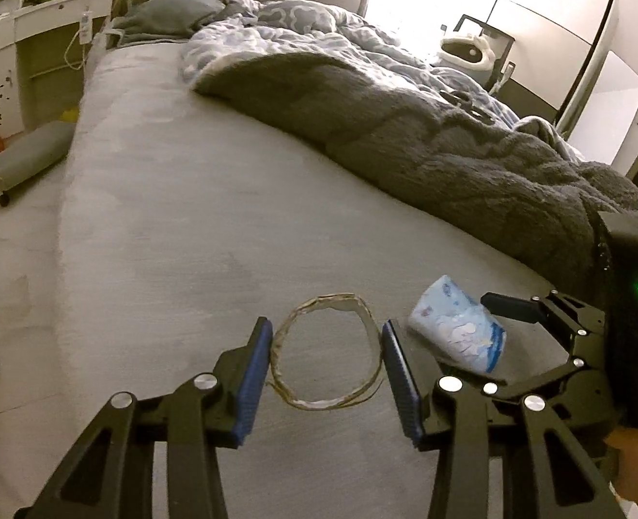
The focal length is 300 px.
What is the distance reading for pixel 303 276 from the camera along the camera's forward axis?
0.679 ft

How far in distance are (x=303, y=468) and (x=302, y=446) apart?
1.2 cm

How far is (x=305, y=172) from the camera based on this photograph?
0.292m

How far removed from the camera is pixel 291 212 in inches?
9.77

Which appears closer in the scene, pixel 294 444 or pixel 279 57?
pixel 294 444

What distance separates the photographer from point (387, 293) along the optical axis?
21.5 cm

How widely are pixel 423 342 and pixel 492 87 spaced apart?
78.95 inches

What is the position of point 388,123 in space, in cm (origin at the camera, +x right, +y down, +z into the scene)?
(7.3, -14.3, 28.5)

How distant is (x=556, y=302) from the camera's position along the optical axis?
18.5 cm

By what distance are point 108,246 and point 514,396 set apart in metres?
0.275

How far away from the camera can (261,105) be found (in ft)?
1.120

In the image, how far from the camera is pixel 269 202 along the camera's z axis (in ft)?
0.819

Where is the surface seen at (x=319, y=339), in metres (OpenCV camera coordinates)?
(0.000, 0.049, 0.177)

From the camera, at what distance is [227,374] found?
81 mm

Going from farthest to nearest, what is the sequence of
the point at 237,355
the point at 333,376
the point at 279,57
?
the point at 279,57 → the point at 333,376 → the point at 237,355

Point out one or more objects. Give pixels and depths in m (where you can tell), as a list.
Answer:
- bed [174, 220]: 0.212 m
- thin ring [327, 356]
- pack [458, 332]: 0.185 m

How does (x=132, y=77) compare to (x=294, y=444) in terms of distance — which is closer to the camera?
(x=294, y=444)

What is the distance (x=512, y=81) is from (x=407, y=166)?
192.7cm
